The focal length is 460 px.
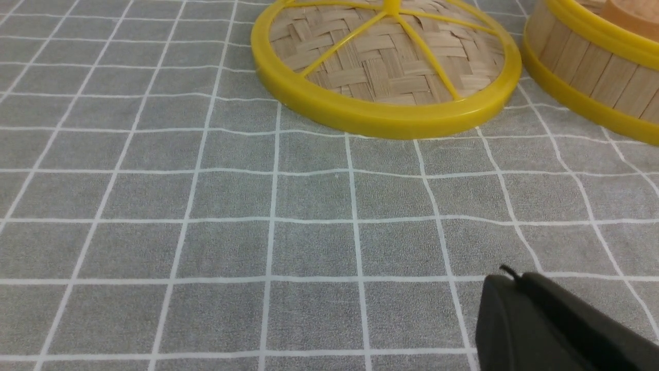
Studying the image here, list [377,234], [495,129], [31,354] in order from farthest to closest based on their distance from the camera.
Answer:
[495,129], [377,234], [31,354]

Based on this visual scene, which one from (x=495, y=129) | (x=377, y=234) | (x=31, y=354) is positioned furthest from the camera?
(x=495, y=129)

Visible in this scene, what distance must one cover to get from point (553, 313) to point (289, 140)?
0.749ft

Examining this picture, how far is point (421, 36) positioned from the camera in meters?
0.355

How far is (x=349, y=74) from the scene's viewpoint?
1.080 ft

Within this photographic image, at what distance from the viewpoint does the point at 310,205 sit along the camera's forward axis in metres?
0.266

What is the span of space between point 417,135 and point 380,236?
94 mm

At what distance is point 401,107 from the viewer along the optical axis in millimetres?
314

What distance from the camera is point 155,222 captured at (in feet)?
0.817

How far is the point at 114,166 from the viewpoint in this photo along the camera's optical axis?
277mm

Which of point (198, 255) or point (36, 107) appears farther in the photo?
point (36, 107)

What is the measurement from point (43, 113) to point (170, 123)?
82 mm

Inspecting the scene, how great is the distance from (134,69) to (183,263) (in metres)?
0.187

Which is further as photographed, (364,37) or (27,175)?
(364,37)

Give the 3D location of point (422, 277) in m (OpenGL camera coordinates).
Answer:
(0.046, -0.044, -0.238)

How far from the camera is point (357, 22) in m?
0.361

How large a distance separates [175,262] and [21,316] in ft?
0.222

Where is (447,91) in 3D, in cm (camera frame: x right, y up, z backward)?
(8.1, 7.0, -32.9)

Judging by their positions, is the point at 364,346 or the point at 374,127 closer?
the point at 364,346

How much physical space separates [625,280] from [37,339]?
0.935ft

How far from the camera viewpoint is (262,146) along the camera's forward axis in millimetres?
300

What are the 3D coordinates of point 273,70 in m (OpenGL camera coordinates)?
(-0.042, 0.087, -0.335)

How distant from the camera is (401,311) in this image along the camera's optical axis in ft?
0.731
